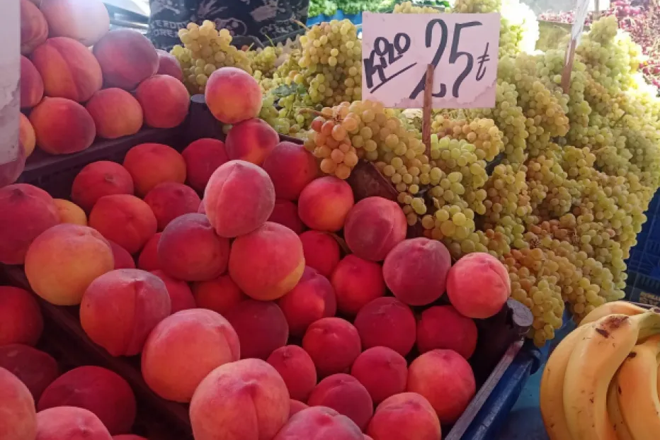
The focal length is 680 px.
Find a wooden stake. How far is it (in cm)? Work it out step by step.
Position in the image: (428, 110)
Endpoints: (428, 159), (429, 63)
Size in the image = sqrt((429 - 428)^2 + (159 - 63)^2) = 96 px
Real size: about 13.0 cm
Depth = focal length * real size / size in the image = 680 * 13.0 / 96 = 92.1 cm
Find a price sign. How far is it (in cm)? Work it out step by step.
Position in the image: (435, 47)
Endpoints: (364, 57), (496, 60)
Size in the image = sqrt((496 - 364)^2 + (60 - 57)^2) = 132 px
Real size: about 18.0 cm
Depth = focal length * real size / size in the image = 680 * 18.0 / 132 = 92.7 cm
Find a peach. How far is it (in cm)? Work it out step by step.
Position in the image: (94, 396)
Endpoints: (50, 384), (136, 409)
Size in the image = sqrt((136 - 50)^2 + (409 - 384)^2) = 90 px
Real size: about 8.3 cm
Depth = focal length * real size / size in the image = 680 * 8.3 / 90 = 62.7 cm
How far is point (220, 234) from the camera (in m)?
0.71
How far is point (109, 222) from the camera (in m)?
0.78
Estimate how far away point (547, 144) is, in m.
1.13
